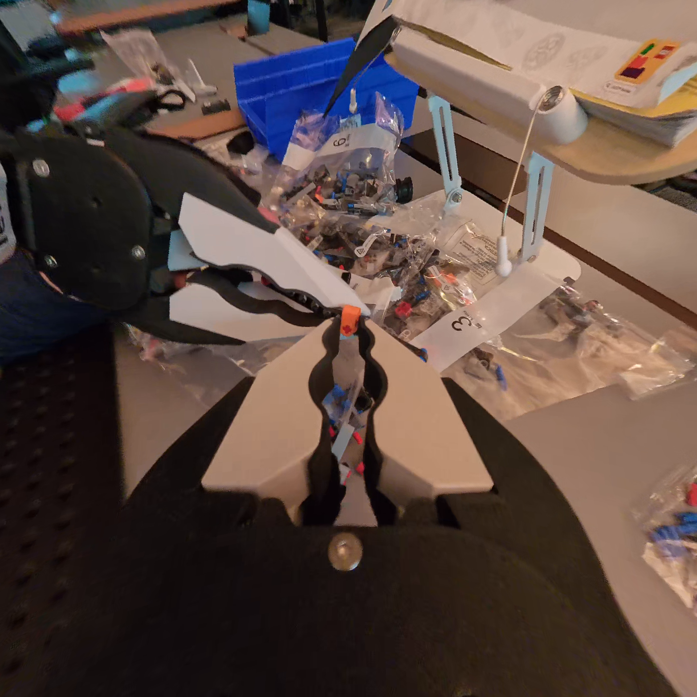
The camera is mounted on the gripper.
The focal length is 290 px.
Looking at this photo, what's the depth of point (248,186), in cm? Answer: Approximately 14.8 cm.
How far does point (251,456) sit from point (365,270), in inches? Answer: It's about 10.1 in.
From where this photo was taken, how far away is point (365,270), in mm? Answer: 301 mm from the camera.
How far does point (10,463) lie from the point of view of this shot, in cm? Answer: About 23.3 cm from the camera.
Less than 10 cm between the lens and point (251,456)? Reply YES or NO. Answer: YES
